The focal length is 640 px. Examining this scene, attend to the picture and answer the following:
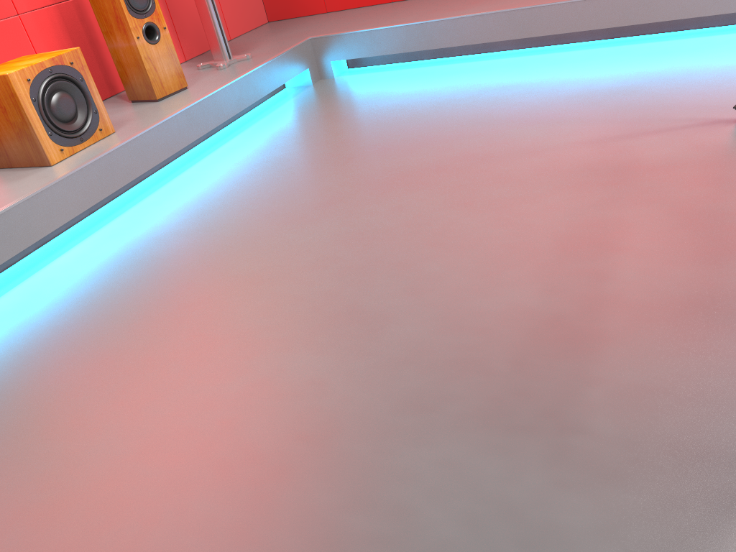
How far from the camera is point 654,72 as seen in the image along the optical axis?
2.71m

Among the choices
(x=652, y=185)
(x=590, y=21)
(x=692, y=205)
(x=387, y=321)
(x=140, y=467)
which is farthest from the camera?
(x=590, y=21)

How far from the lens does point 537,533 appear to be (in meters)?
0.98

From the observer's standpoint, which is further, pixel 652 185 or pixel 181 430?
pixel 652 185

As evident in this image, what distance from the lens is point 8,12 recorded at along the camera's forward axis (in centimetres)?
292

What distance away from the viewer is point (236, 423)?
134 centimetres

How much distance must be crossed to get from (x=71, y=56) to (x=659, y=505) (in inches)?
101

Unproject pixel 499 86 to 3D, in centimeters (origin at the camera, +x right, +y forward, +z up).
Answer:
(62, 300, 89)

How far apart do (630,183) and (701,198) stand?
21 cm

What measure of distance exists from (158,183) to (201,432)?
175 centimetres

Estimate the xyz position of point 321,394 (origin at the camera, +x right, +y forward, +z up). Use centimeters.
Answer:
(-10, 137, -25)

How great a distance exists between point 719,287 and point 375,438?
82 centimetres

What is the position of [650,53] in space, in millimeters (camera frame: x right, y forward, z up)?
(1303, 2944, 1027)

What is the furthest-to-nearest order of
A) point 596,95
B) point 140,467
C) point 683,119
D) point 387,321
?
point 596,95, point 683,119, point 387,321, point 140,467

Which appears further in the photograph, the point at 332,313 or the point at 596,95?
the point at 596,95

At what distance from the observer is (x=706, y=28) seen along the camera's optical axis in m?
3.10

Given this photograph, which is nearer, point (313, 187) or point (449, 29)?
point (313, 187)

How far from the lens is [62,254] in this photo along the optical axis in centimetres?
235

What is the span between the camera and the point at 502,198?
1985mm

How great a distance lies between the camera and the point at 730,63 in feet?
8.53

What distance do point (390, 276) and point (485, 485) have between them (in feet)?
2.47

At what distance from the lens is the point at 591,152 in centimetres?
214

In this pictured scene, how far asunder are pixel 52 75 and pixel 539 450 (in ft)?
7.50
